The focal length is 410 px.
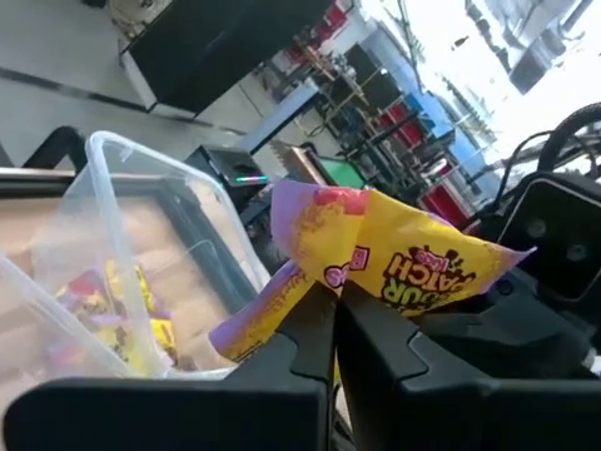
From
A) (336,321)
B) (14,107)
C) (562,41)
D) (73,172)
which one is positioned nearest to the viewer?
(336,321)

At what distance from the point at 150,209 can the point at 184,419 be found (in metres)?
0.638

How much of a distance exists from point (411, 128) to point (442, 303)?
433.1cm

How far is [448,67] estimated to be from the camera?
4463 mm

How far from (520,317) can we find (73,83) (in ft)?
9.063

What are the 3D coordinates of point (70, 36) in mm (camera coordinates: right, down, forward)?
(-1525, -1250, 2681)

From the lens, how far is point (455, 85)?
445.8 cm

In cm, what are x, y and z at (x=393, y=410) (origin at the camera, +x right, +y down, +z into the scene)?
(1.4, 2.8, 6.2)

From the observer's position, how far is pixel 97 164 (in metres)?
0.350

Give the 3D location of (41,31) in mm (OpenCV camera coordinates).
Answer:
(-1560, -1167, 2436)

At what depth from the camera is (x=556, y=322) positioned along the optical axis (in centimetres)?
14.7

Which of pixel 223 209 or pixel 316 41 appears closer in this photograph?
pixel 223 209

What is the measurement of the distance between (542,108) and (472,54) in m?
0.932

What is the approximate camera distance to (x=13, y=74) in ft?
6.511

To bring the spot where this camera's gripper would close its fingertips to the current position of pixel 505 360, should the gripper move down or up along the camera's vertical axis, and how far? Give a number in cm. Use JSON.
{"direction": "down", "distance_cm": 2.7}

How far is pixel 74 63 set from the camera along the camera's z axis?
8.245 ft

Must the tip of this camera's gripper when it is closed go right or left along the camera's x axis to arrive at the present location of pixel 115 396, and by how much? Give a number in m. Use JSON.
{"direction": "left", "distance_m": 0.026}

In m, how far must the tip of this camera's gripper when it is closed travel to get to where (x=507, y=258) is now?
0.052

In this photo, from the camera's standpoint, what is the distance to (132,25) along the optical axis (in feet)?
11.340

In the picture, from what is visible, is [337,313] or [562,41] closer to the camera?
[337,313]

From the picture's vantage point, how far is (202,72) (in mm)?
2876

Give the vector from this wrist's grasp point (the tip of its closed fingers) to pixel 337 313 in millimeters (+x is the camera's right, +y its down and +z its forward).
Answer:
(-2, -1, -20)

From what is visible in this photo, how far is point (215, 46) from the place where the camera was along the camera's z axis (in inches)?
107.18

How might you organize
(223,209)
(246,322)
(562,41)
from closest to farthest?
1. (246,322)
2. (223,209)
3. (562,41)

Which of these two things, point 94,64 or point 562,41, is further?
point 562,41

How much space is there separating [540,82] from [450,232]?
4.948 m

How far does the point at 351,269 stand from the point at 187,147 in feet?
10.189
